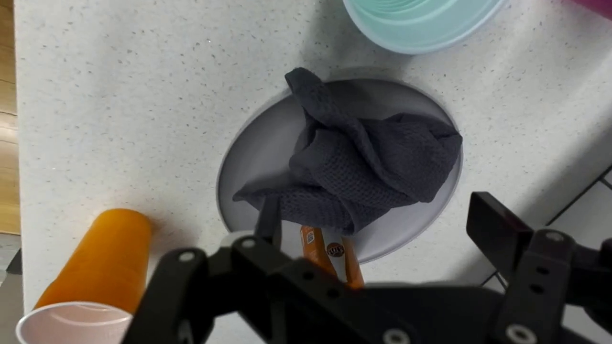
The crumpled dark grey cloth at x=363, y=163 and the orange can at x=315, y=246: which of them is farther from the lens?
[A] the crumpled dark grey cloth [B] the orange can
Answer:
B
Give me the range from the camera to the spot at x=129, y=21.
[A] 258 millimetres [B] 383 millimetres [C] 174 millimetres
Answer:
A
the camera and the grey plate at x=258, y=144 more than 540 millimetres apart?
[A] Yes [B] No
Answer:
B
From where the camera stands, is the green cup at x=420, y=24 or the orange cup at x=107, y=258 closer?
[A] the green cup [B] the orange cup
Answer:
A
Depth comparison between the spot at x=437, y=175 and the spot at x=71, y=227: which is farther?
[A] the spot at x=437, y=175 [B] the spot at x=71, y=227
Answer:
B
